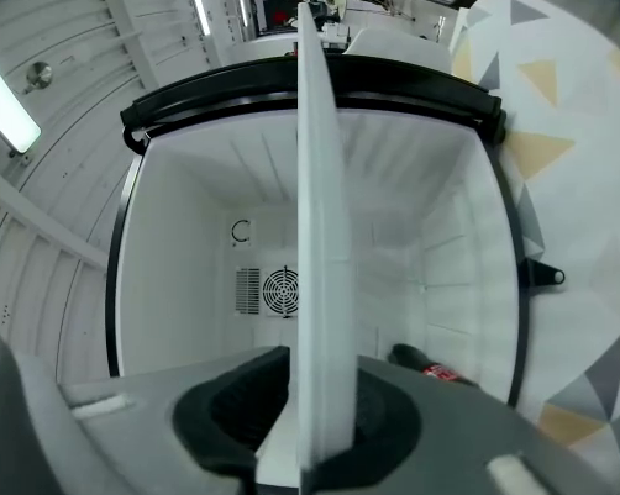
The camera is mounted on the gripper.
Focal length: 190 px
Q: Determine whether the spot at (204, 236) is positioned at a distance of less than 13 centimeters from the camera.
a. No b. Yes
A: a
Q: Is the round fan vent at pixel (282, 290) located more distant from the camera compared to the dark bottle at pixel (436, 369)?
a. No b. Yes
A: b
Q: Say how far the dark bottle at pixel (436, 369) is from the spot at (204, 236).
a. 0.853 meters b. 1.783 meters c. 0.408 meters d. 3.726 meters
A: c
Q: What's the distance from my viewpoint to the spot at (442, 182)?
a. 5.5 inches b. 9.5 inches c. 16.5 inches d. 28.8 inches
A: b
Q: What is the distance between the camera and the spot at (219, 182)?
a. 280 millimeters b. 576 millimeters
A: a
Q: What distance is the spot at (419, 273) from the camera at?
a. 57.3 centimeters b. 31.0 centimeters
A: b
